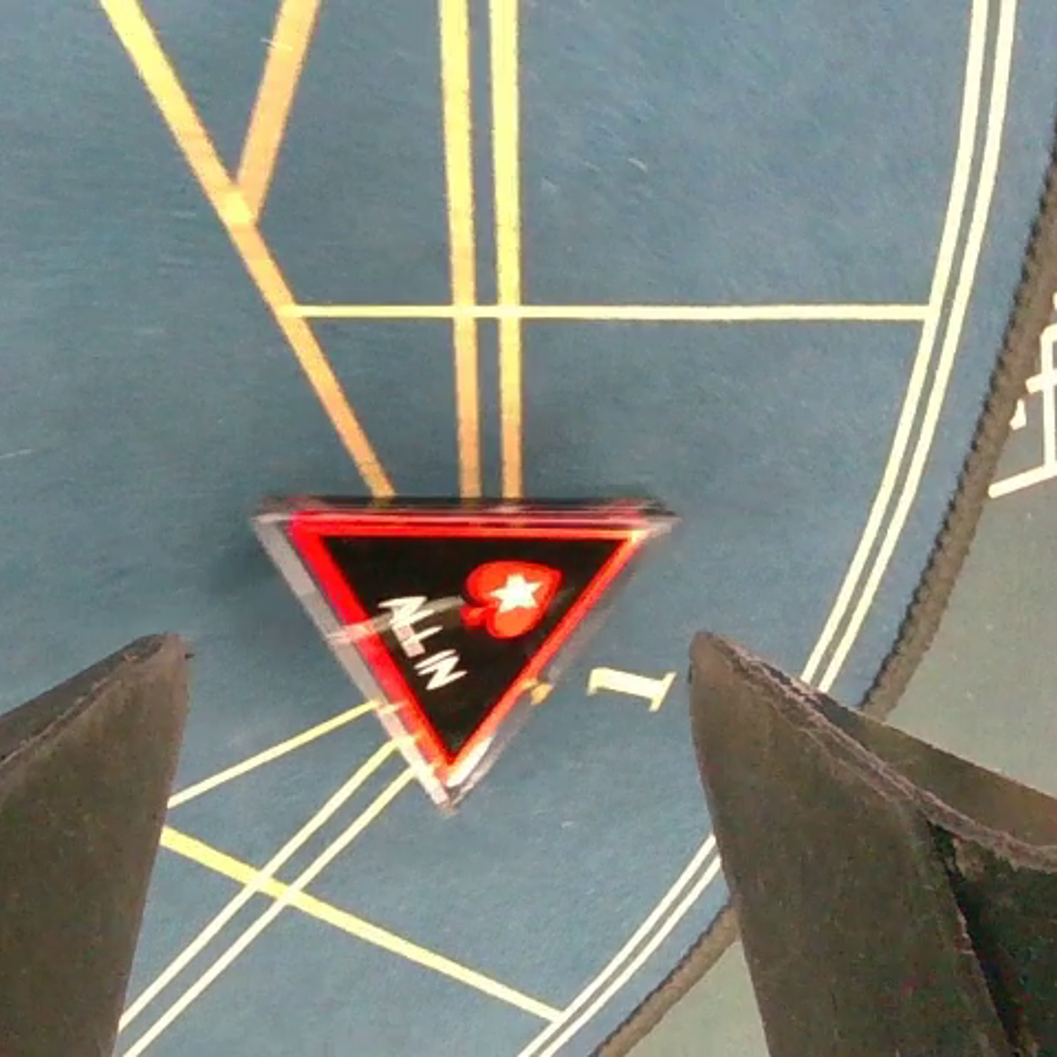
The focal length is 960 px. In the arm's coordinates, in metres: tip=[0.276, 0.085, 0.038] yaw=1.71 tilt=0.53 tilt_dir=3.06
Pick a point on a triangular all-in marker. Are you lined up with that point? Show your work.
Triangular all-in marker: pixel (454, 589)
Where the gripper would land: (417, 656)
Error right in the picture ≈ 0.006 m
Error up in the picture ≈ 0.012 m
Picture right, in the arm's axes = (cos(yaw), sin(yaw)) = (cos(1.71), sin(1.71)) = (-0.139, 0.990)
Picture up, in the arm's axes = (-sin(yaw), cos(yaw)) = (-0.990, -0.139)
Move = error right × picture right + error up × picture up = 0.006 × (-0.139, 0.990) + 0.012 × (-0.990, -0.139) = (-0.013, 0.004) m
New position = tip + move = (0.276, 0.085) + (-0.013, 0.004) = (0.263, 0.089) m
Distance to move = √((-0.013)² + 0.004²) = 0.014 m
Lined up (within 0.02 m)? 0.014 < 0.02, so yes
